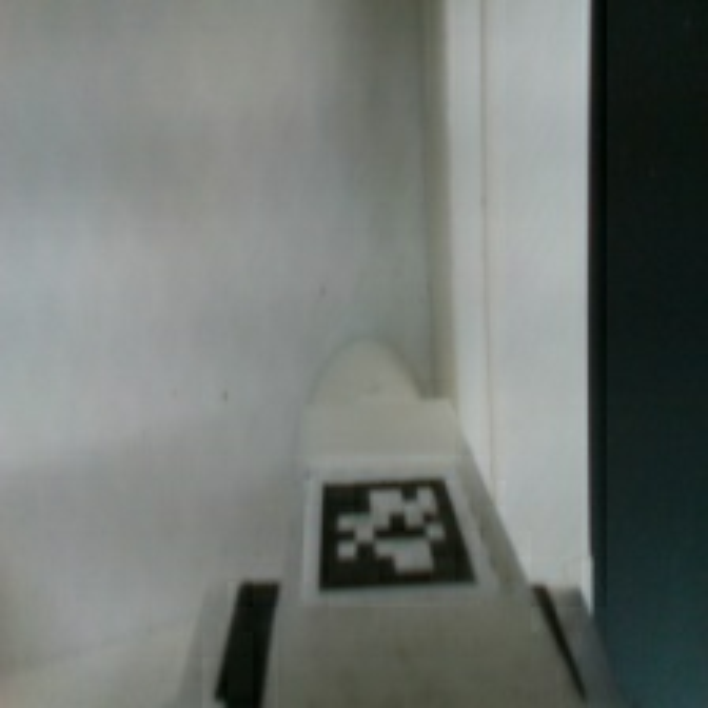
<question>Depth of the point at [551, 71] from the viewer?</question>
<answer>From the lens, the point at [551, 71] is about 9.5 centimeters away.</answer>
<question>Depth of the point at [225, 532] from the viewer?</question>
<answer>From the lens, the point at [225, 532] is about 13.3 centimeters away.</answer>
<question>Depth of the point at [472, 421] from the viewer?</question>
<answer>From the lens, the point at [472, 421] is about 10.5 centimeters away.</answer>
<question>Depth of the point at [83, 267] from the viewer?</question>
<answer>From the lens, the point at [83, 267] is about 12.1 centimeters away.</answer>
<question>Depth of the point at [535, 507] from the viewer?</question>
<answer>From the lens, the point at [535, 507] is about 10.8 centimeters away.</answer>
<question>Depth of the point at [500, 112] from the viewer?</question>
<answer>From the lens, the point at [500, 112] is about 9.6 centimeters away.</answer>
